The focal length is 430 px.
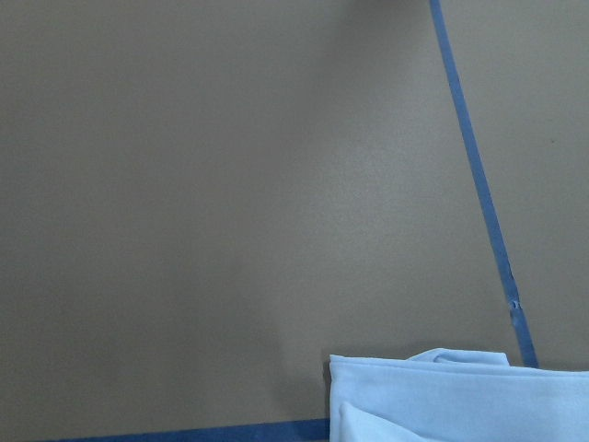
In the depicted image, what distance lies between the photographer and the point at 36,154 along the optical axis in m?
0.253

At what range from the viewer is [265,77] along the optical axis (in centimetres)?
30.6

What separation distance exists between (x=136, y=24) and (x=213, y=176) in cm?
13.2

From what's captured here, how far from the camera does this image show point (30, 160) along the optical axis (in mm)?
251

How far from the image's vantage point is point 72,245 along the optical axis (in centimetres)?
23.6

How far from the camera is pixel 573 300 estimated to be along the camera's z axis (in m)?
0.284

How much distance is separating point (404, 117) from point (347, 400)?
0.659 feet

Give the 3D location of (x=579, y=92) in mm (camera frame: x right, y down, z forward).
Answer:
(243, -112, 363)

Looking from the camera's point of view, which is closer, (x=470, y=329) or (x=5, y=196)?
(x=5, y=196)

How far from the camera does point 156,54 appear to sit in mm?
296

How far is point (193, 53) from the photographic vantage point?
302 millimetres

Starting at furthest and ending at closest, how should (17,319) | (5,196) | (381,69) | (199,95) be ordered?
(381,69) > (199,95) > (5,196) > (17,319)

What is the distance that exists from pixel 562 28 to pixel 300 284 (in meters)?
0.356

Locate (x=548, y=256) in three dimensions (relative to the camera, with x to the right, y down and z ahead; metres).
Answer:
(0.174, 0.023, 0.293)

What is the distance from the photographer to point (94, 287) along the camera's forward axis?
0.755 ft

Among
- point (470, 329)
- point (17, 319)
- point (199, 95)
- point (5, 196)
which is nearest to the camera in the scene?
point (17, 319)

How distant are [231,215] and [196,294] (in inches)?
2.04

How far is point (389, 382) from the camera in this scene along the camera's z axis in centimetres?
23.3

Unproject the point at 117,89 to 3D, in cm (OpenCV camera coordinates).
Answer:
(-11.6, -8.7, 28.0)

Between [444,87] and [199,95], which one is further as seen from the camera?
[444,87]

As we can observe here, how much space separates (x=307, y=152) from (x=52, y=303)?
0.175 meters

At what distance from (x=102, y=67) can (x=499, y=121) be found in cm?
29.2

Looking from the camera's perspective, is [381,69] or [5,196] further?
[381,69]
